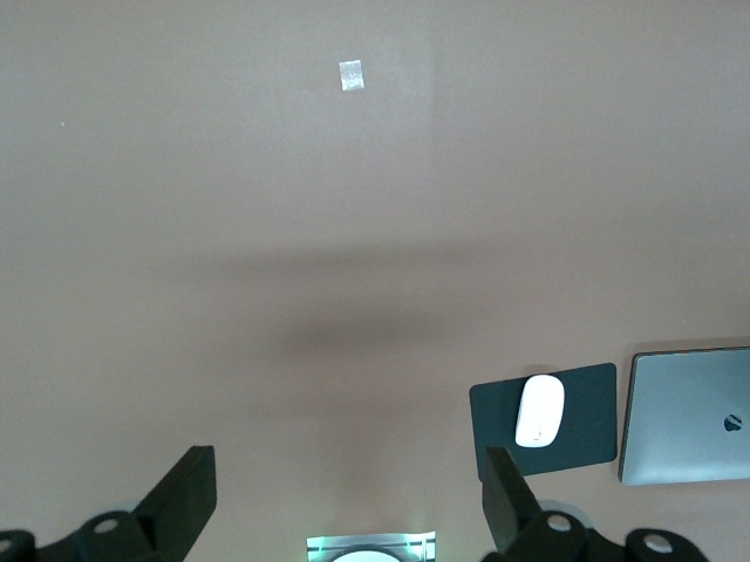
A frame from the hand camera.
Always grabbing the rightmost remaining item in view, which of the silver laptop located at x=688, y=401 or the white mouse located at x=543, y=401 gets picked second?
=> the white mouse
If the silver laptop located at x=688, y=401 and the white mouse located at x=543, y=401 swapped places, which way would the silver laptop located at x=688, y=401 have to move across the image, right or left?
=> left
